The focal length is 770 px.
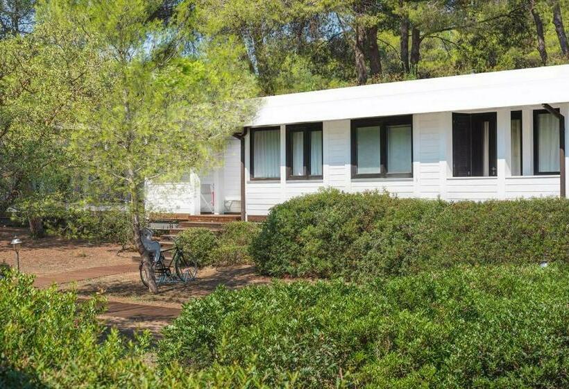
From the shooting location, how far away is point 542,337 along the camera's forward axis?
5770mm

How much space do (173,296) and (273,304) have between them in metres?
8.98

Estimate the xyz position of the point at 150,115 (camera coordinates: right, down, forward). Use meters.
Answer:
(-2.51, -1.48, 14.42)

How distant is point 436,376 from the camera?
5.56m

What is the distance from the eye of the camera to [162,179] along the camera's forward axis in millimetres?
14453

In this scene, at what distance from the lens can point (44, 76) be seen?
10.5 meters

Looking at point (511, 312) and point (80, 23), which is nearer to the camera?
point (511, 312)

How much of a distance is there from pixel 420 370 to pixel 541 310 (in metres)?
1.39

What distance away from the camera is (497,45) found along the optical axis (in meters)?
31.2

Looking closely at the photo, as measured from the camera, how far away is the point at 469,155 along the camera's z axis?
18812 mm

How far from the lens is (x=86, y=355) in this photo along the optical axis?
477 cm

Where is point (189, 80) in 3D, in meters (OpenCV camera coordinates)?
(-2.06, -2.48, 16.67)

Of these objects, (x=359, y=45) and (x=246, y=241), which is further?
(x=359, y=45)

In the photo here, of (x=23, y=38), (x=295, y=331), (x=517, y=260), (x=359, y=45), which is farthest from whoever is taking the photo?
(x=359, y=45)

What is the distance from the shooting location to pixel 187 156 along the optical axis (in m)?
14.8

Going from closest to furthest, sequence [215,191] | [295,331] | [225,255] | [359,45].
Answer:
[295,331], [225,255], [215,191], [359,45]

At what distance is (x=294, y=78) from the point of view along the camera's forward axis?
1308 inches

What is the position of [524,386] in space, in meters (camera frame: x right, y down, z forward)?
(1.72, 1.38, 5.51)

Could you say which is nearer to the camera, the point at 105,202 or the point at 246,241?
the point at 105,202

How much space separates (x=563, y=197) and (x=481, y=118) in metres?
3.92

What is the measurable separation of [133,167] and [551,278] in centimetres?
843

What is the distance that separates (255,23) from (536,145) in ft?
46.2

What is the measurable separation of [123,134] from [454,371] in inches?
393
